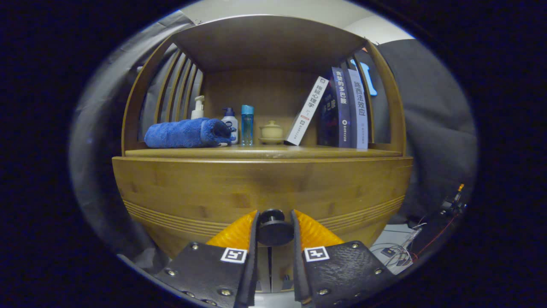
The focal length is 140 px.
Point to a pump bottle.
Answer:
(198, 108)

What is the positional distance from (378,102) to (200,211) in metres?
0.986

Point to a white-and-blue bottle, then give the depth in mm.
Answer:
(230, 122), 422 mm

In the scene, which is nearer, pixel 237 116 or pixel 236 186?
pixel 236 186

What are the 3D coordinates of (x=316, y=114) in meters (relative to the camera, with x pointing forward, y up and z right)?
(0.493, 0.197, 0.150)

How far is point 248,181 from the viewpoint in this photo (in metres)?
0.156

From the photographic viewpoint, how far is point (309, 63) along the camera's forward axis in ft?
1.342

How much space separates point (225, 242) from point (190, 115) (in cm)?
46.3

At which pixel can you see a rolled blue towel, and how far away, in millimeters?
(186, 133), 202 millimeters

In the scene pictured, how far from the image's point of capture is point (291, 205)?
16.6 centimetres

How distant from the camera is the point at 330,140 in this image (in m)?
0.374

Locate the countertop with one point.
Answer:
(265, 152)

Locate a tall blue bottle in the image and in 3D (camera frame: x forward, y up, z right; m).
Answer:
[247, 124], at (0.422, 0.128, -0.092)

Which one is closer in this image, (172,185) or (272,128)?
(172,185)

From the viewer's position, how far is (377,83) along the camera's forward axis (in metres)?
0.593

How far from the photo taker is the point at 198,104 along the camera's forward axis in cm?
37.0

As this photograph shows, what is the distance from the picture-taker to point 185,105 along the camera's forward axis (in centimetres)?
34.9

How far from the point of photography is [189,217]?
0.499 ft

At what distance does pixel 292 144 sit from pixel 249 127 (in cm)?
15.7

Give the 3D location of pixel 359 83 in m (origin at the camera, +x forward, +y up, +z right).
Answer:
(0.266, 0.230, 0.217)

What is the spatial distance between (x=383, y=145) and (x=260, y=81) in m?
0.503

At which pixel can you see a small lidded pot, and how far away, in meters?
(271, 130), 0.404 meters
